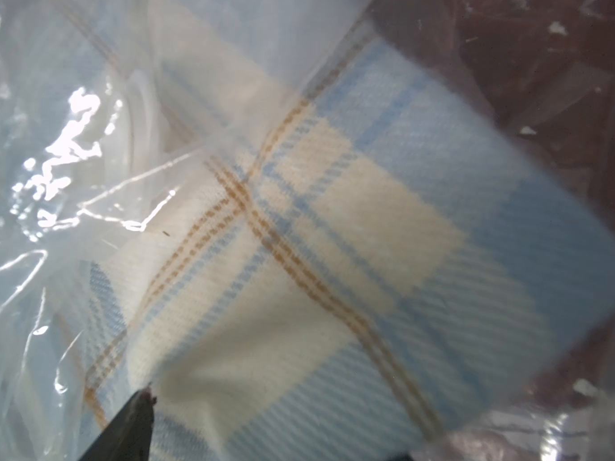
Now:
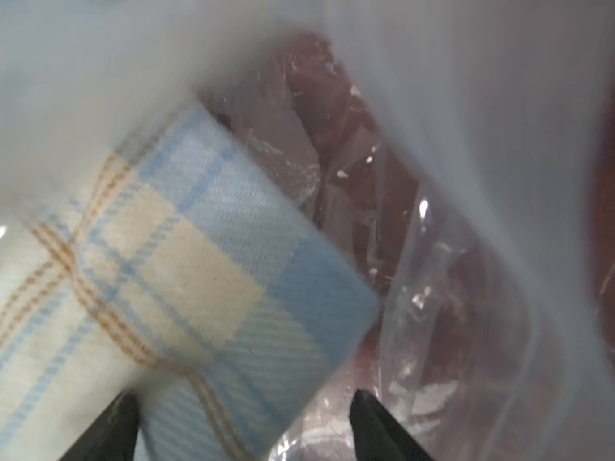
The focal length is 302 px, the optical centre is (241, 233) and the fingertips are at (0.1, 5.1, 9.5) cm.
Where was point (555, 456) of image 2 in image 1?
out of view
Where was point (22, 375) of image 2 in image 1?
[202, 295]
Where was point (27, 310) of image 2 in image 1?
[207, 239]
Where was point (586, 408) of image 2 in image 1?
out of view
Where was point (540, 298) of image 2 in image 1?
out of view
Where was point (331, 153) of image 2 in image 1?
[514, 106]
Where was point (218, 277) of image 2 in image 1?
[404, 217]
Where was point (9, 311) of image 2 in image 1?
[191, 239]
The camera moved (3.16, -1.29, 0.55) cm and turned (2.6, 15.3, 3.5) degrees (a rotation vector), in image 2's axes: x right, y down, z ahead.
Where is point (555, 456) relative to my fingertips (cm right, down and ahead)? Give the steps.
Match in image 1: out of view, so can't triangulate
Depth: about 12.7 cm
Right of the camera: about 13.2 cm
Down from the camera: about 8.8 cm
From the fingertips = (right, down, depth) - fingertips = (13.2, 8.8, 12.7) - (0.1, 5.1, 9.5) = (13.1, 3.7, 3.2) cm
Between the fingers? no
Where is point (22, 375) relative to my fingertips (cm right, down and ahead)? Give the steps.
Match in image 1: (202, 295)
Lens distortion: small
With the camera's turn undone = (202, 295) rotated by (-2.6, -15.3, -3.5) degrees = (119, 320)
Parallax in x = 119 - 22 = 97 px
Pixels from centre = 119 - 241 = -122 px
Depth = (focal length * move right - pixels from centre * move ahead) / parallax = (302 * 3.16 - (-122) * 0.55) / 97 = (954.32 - (-67.1)) / 97 = 1021.42 / 97 = 10.5 cm
Right of the camera: about -7.6 cm
Down from the camera: about 4.6 cm
From the fingertips = (right, down, depth) - fingertips = (-7.6, 4.6, 10.5) - (0.1, 5.1, 9.5) = (-7.7, -0.5, 1.0) cm
Between the fingers? no
